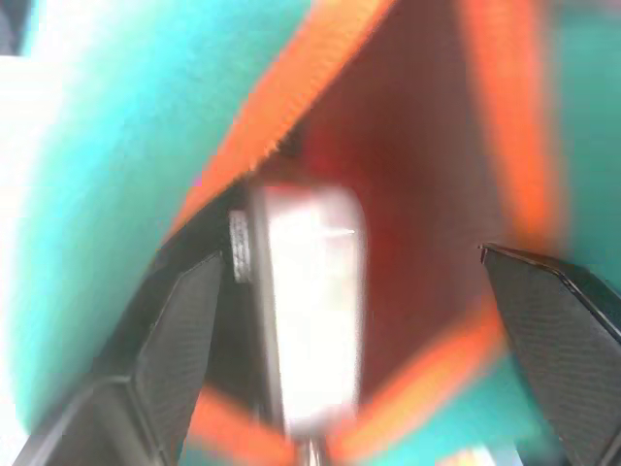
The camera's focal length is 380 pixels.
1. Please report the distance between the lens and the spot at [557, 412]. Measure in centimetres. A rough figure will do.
Estimated at 7 cm.
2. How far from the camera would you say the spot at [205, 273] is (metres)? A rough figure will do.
Around 0.08 m.
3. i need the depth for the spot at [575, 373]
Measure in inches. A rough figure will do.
The depth is 3 in.
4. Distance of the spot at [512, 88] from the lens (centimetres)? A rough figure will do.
Close to 7 cm.
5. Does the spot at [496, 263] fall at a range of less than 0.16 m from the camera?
Yes
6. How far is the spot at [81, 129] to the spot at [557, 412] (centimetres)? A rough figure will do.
roughly 10 cm
